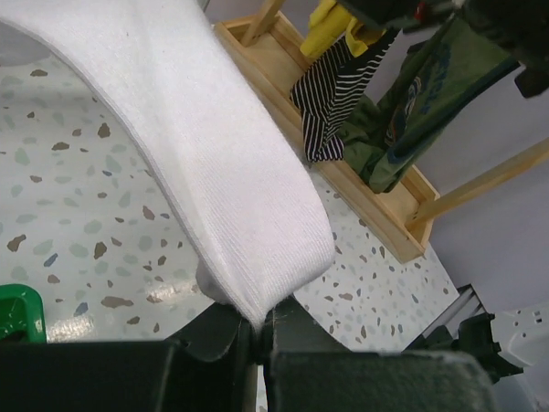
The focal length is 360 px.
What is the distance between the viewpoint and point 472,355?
0.490 m

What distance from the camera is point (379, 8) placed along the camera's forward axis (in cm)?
24.9

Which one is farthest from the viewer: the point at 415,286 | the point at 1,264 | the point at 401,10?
the point at 415,286

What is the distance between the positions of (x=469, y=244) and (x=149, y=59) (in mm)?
850

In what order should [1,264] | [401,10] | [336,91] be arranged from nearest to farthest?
1. [401,10]
2. [1,264]
3. [336,91]

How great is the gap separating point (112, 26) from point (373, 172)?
57.0cm

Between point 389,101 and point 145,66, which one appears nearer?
point 145,66

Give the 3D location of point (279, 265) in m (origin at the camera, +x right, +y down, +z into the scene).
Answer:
(0.002, 0.018, 0.105)

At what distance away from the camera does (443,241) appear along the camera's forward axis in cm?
83.5

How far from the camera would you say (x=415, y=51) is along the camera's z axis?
0.740m

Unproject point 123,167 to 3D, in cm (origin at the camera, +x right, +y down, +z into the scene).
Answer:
(-18.9, -4.8, 45.2)

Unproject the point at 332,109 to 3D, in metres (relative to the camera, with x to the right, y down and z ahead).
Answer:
(0.090, -0.148, 0.544)

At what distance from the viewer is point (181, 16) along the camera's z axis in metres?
0.123

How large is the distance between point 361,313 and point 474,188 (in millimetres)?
320

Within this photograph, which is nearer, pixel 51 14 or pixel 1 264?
pixel 51 14

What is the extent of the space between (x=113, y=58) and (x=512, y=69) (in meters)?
0.499

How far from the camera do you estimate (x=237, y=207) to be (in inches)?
4.21

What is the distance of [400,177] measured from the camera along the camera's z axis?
2.143 ft

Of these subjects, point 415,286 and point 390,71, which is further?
point 390,71

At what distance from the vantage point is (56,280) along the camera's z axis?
0.350 metres

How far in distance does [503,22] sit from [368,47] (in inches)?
13.00

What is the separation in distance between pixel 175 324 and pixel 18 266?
0.162 m

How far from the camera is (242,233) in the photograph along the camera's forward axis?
0.343 feet
